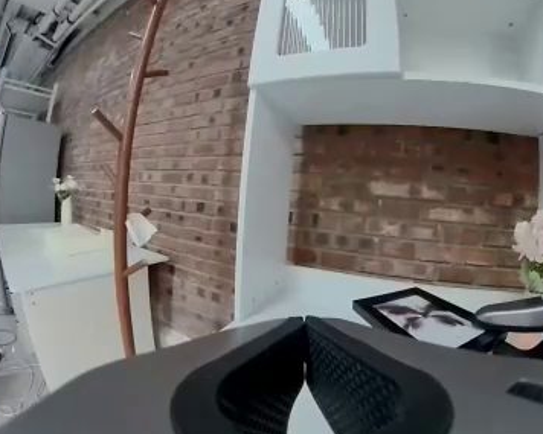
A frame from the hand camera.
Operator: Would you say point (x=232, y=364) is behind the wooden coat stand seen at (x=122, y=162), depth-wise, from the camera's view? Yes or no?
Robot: No.
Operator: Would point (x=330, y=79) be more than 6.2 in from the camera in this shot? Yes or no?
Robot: Yes.
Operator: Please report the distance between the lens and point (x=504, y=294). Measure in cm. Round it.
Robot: That's 42 cm.
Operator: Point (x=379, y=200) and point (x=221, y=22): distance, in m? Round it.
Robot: About 1.05 m apart.
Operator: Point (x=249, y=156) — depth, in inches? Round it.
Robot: Looks like 18 in.
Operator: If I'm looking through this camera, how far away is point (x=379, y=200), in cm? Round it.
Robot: Roughly 63 cm.
